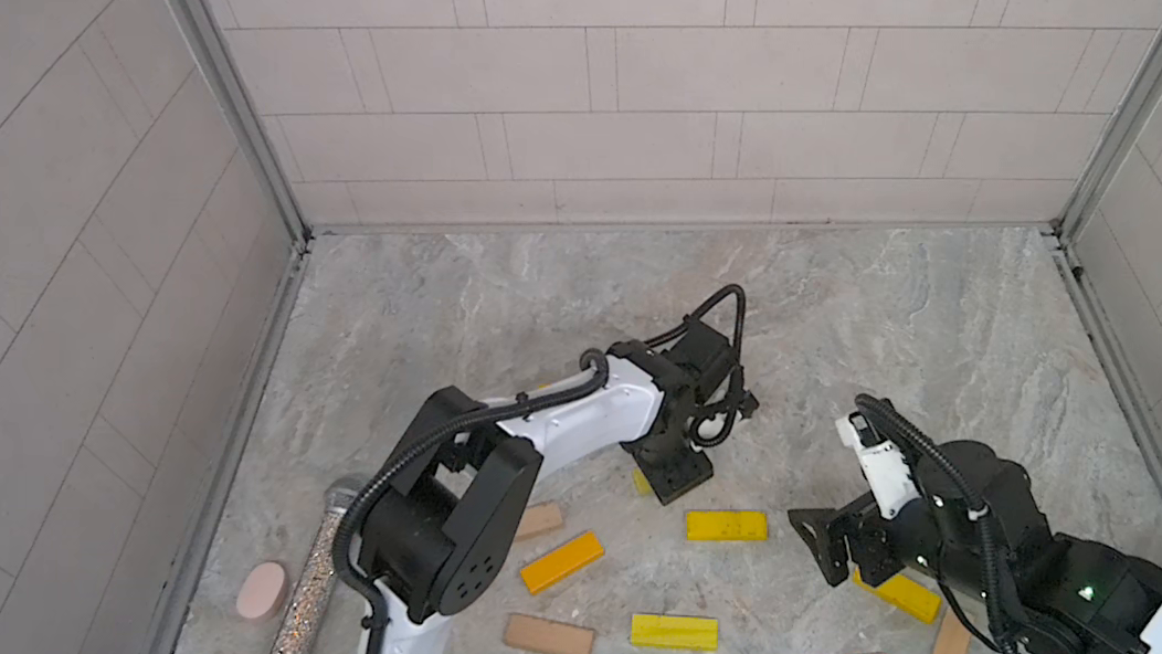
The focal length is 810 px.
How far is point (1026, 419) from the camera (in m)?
1.021
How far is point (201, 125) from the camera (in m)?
1.040
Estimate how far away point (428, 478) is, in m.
0.563
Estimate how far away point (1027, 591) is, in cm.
56.7
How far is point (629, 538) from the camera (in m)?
0.918
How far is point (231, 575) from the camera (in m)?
0.878
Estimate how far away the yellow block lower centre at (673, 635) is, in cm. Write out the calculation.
Endpoints: (627, 635), (719, 635)
Actual size ≈ 9.5 cm
Apparent size = 719 − 627 = 92 px
Distance from the camera = focal length × actual size / apparent size = 810 × 9.5 / 92 = 83.6 cm
